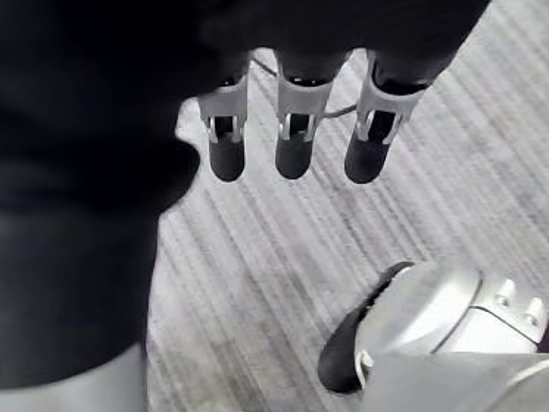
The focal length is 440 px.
- Guess how far the floor at x=530, y=83 is from the lens.
- Approx. 60.7 centimetres
- Does the gap between the lens and the surface at x=77, y=125 exceed 16 centimetres? Yes or no?
- No
- Please determine how far apart the floor at x=530, y=83 and the surface at x=186, y=200 are.
- Approx. 46.2 centimetres
- Does the surface at x=299, y=305 fall at a range of less than 130 centimetres from the camera? Yes or no?
- Yes
- how far away is the surface at x=299, y=305 from the surface at x=77, y=125
- Approx. 53.9 centimetres
- Along the viewing direction, how far away is the surface at x=16, y=21?
- Approx. 6.1 centimetres
